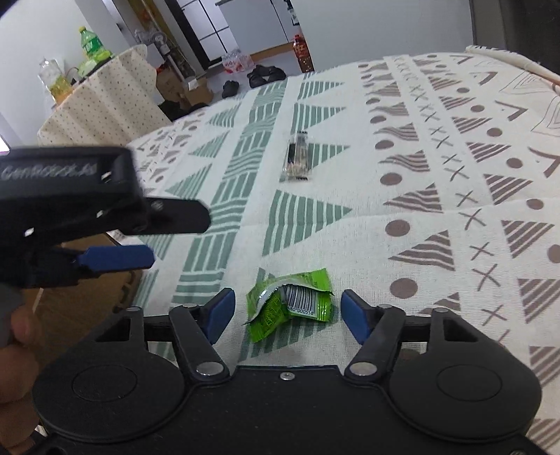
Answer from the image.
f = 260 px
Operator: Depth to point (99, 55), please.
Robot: Depth: 0.587 meters.
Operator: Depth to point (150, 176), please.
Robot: Depth: 0.392 meters.
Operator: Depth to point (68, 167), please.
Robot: Depth: 0.061 meters.
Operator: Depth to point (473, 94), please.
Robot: Depth: 0.219 meters.
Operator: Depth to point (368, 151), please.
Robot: Depth: 0.228 meters.
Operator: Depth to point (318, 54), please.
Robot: Depth: 1.163 meters.
